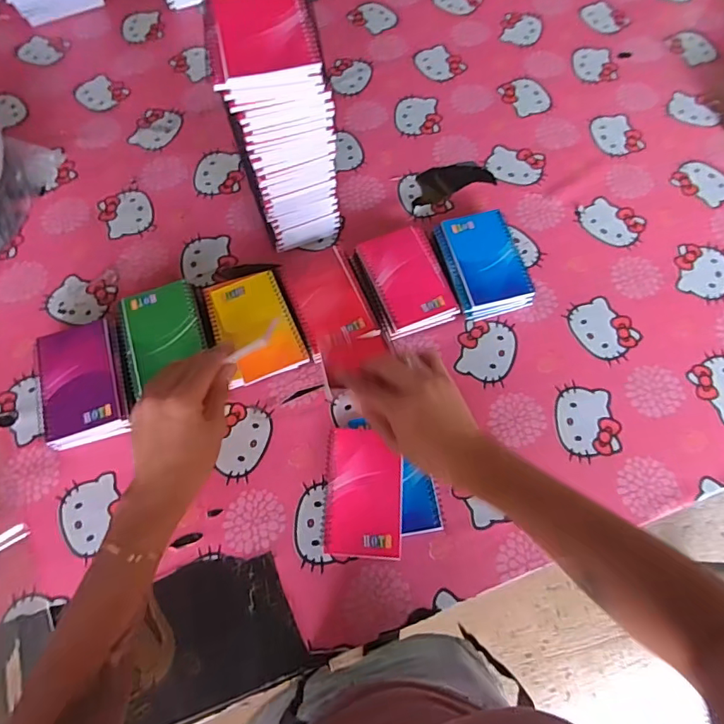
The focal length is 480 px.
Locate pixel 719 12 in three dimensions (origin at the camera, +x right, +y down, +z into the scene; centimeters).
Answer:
(65.2, -64.0, 85.3)

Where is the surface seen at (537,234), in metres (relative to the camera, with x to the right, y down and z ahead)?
(0.248, -0.182, 0.679)

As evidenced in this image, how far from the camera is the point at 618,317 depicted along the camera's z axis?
0.637 metres

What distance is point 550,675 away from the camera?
133.2 centimetres

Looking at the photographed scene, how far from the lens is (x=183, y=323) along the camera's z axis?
57.8 centimetres

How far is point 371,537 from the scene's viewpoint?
534 mm

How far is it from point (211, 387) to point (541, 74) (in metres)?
0.761

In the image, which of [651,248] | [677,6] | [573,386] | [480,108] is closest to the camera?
[573,386]

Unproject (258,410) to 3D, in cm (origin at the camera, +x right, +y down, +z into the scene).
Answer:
(-12.7, 5.8, 59.1)

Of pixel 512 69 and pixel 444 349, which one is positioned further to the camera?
pixel 512 69

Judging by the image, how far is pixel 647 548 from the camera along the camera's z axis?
378 millimetres

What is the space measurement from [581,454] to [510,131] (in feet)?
1.636

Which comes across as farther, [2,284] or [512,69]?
[512,69]

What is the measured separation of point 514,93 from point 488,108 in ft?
0.196

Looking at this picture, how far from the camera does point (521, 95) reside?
770mm

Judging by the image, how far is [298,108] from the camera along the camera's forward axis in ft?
1.447

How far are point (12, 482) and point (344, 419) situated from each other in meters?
0.389

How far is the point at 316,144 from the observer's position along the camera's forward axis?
1.615 feet

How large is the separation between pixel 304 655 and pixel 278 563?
0.089m

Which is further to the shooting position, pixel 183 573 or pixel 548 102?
pixel 548 102

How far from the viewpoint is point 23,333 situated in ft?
2.035

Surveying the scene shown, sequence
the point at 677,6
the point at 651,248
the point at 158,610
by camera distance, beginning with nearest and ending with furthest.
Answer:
the point at 158,610, the point at 651,248, the point at 677,6

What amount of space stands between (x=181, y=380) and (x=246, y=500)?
200 mm
